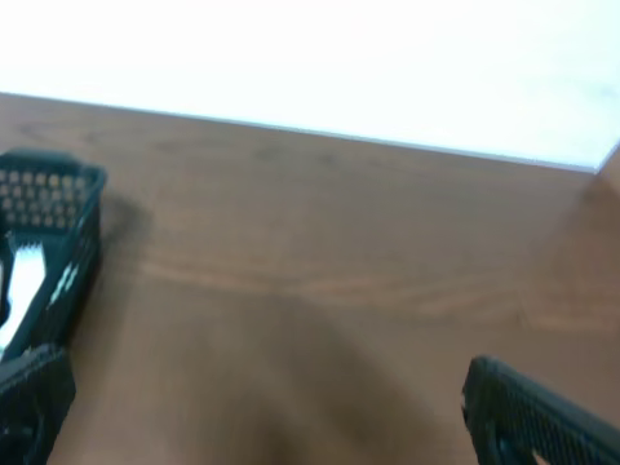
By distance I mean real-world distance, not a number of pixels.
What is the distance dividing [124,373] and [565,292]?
0.455 meters

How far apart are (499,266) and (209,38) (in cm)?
46.3

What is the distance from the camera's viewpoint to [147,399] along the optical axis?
300mm

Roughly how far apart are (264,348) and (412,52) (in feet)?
1.470

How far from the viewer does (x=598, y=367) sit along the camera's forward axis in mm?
411

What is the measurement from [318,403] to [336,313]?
9.4cm

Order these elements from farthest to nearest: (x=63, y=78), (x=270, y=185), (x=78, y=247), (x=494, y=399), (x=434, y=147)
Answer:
(x=434, y=147) → (x=63, y=78) → (x=270, y=185) → (x=78, y=247) → (x=494, y=399)

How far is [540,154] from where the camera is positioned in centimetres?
70.3

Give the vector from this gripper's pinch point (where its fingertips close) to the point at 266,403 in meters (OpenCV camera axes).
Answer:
(-0.023, 0.096, 0.224)

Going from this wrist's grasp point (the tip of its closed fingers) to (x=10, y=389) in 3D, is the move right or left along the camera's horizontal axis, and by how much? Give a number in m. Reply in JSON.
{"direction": "left", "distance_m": 0.042}

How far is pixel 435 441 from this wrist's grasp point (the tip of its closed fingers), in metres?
0.280

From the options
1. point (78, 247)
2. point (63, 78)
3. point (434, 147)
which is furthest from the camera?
point (434, 147)

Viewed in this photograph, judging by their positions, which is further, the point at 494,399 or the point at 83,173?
the point at 83,173

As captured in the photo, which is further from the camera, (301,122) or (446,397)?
(301,122)

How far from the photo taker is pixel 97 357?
31.6 centimetres

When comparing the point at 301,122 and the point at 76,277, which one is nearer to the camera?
the point at 76,277

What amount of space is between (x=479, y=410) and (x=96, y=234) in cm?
36.6

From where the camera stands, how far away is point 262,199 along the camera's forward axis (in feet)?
1.681

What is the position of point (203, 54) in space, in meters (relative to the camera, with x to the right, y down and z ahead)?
(-0.148, -0.247, 0.567)

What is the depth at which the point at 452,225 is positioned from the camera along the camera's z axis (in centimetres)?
54.2

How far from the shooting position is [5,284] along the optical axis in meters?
0.336

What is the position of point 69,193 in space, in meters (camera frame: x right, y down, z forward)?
(-0.224, -0.037, 0.367)

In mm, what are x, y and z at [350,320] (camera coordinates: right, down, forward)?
(36, 82, 395)

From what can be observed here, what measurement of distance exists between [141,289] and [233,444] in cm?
16.4

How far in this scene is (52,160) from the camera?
1.145 ft

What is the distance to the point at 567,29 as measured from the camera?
0.576 metres

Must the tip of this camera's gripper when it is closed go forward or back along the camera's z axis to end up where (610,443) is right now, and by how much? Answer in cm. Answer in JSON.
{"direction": "back", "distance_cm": 3.0}
